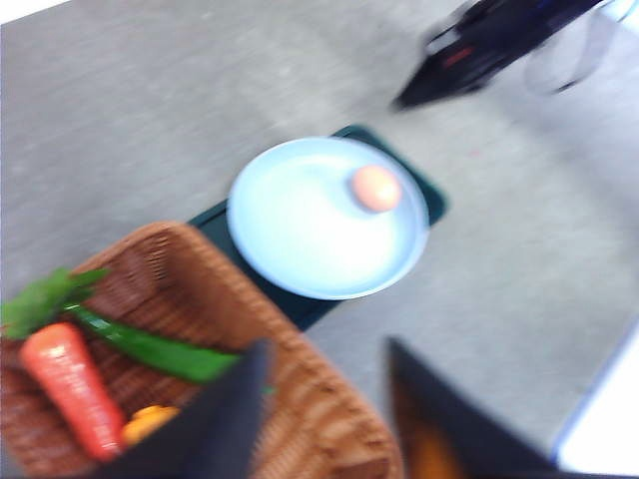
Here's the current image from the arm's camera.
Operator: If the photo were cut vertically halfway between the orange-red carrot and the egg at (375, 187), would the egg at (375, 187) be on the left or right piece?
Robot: right
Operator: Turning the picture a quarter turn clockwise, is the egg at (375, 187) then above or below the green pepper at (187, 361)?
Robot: below
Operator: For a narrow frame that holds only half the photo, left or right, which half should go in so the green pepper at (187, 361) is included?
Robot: left
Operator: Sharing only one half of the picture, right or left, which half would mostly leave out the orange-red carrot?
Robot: right
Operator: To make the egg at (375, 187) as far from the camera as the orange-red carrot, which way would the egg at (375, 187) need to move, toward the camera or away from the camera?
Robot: toward the camera
